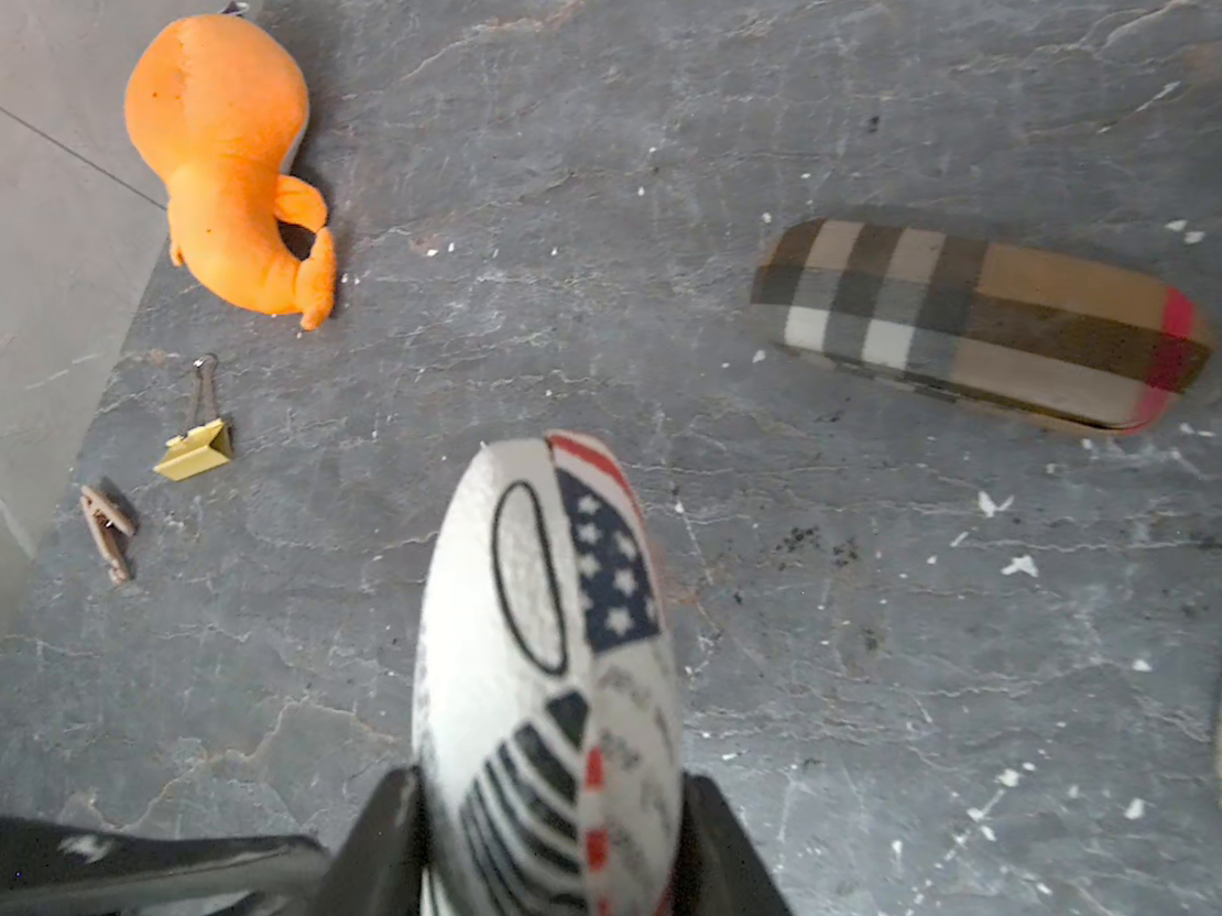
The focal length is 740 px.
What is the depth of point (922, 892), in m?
0.274
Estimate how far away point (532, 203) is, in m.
0.439
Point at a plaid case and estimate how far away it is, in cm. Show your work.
Pixel: (1069, 340)
Opposite edges: (962, 398), (1000, 245)
Apparent span = sqrt((1000 - 962)**2 + (398 - 245)**2) = 158 px
Actual span ~ 6.0 cm
Depth = focal length * actual span / apparent span = 740 * 6.0 / 158 = 28.1 cm
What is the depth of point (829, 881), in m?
0.287
